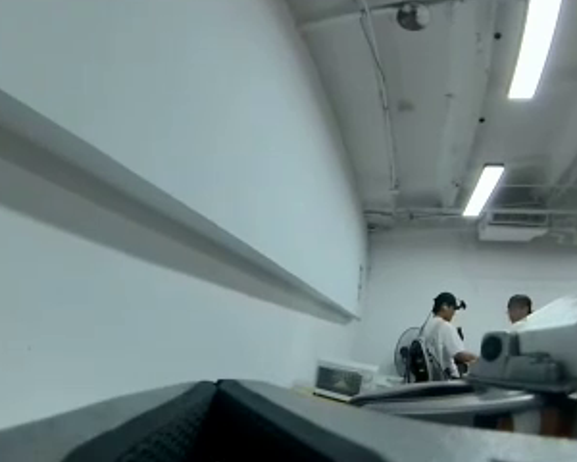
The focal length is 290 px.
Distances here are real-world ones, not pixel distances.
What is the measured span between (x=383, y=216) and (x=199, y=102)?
163.99 inches

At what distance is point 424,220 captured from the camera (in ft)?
15.476

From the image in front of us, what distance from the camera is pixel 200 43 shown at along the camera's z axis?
0.807m

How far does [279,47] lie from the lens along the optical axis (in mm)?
1472

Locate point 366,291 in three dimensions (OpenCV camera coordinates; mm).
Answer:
(1273, 963, 4719)

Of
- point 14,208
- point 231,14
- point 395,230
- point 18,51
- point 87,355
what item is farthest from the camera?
point 395,230

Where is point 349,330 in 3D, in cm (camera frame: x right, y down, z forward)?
(89.5, 139.7, 409.7)

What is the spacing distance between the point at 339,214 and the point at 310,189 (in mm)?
938

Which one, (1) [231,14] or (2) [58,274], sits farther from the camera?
(1) [231,14]

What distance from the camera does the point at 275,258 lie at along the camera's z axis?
1.304 meters

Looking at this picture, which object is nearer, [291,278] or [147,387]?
[147,387]

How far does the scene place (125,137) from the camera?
0.548 m

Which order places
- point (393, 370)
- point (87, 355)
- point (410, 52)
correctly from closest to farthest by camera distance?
point (87, 355) → point (410, 52) → point (393, 370)

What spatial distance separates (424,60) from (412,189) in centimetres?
211.5

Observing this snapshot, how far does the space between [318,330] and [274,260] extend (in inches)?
62.91

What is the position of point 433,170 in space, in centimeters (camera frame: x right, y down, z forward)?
(186.7, -76.7, 367.4)

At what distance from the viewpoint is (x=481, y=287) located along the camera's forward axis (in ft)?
14.031

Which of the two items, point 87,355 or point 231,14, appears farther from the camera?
point 231,14

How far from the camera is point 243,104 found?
3.463ft

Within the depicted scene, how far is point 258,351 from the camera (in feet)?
4.970

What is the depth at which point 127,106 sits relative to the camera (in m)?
0.551

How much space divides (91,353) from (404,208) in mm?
4426

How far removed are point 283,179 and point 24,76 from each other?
45.82 inches
